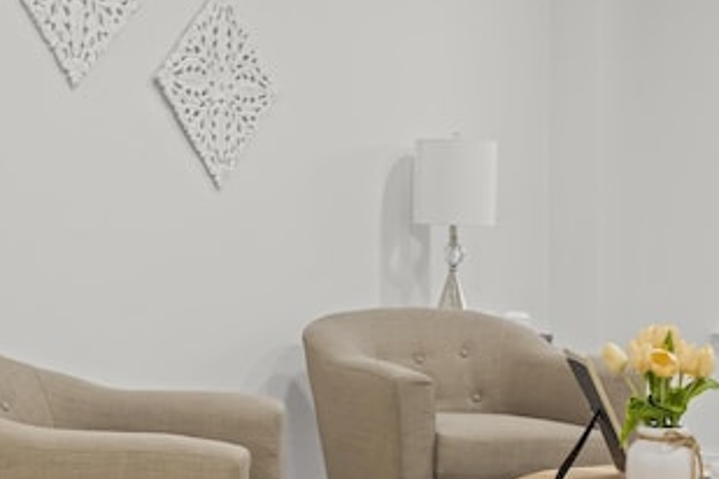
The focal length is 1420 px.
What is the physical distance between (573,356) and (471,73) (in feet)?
8.45

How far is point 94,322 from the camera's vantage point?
352 centimetres

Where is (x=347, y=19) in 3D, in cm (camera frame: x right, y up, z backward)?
(-4, 72, -463)

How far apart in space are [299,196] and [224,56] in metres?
0.56

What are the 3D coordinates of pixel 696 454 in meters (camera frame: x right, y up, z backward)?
(0.64, -0.41, -2.77)

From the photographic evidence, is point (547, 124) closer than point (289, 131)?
No

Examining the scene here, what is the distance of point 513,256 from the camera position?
564 cm

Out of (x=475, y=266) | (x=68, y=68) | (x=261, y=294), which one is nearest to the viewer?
(x=68, y=68)

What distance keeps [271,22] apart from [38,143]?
1.11 meters

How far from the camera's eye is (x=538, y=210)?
5867mm

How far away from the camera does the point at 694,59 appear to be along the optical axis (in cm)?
617

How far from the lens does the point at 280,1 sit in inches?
169

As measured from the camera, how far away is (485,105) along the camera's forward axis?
17.9 feet

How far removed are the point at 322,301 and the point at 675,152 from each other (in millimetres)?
2331

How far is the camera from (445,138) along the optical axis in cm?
516

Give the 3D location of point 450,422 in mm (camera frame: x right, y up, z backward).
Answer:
(245, -497, -3895)

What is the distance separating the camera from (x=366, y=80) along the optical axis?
15.5 ft

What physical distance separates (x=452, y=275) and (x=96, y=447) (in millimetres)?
2603

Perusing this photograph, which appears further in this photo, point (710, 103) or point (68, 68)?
point (710, 103)

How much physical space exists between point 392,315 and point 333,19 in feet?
3.22

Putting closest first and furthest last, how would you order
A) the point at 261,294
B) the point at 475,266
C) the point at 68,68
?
the point at 68,68
the point at 261,294
the point at 475,266

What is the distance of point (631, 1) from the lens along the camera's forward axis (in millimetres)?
6211
